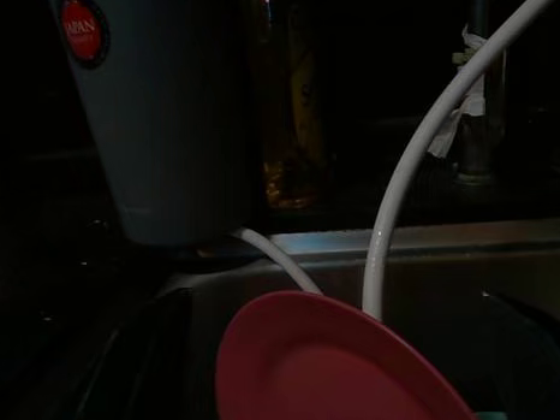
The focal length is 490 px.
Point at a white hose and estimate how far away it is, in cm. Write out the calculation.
Position in the image: (251, 237)
Opposite edges: (239, 228), (320, 291)
Span in pixels = sqrt((320 - 239)**2 + (291 - 228)**2) = 103 px
True span ~ 8.0 cm
Distance from the camera = focal length * true span / span in pixels = 490 * 8.0 / 103 = 38.1 cm
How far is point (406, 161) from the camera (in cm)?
26.4
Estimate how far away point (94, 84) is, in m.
0.327
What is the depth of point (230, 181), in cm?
36.8
